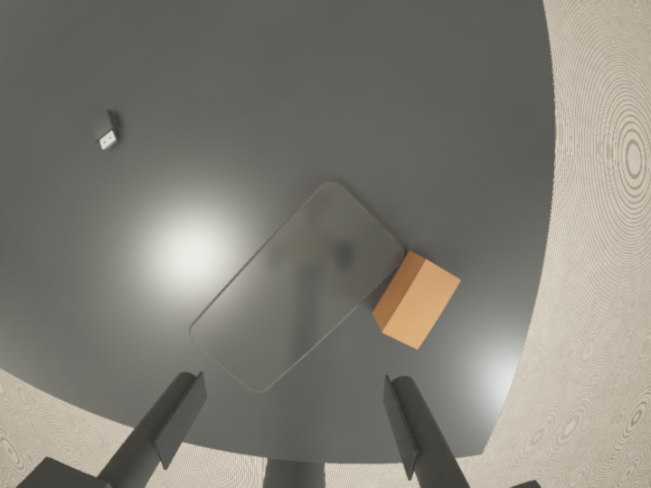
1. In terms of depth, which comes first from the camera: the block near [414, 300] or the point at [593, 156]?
the block near [414, 300]
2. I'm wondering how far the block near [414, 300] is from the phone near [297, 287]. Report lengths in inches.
around 3.1 inches
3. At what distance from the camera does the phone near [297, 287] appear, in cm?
around 21.2 centimeters
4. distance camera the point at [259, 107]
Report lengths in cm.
around 20.3 centimeters
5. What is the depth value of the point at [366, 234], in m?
around 0.209 meters
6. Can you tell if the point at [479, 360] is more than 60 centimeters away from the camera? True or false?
false
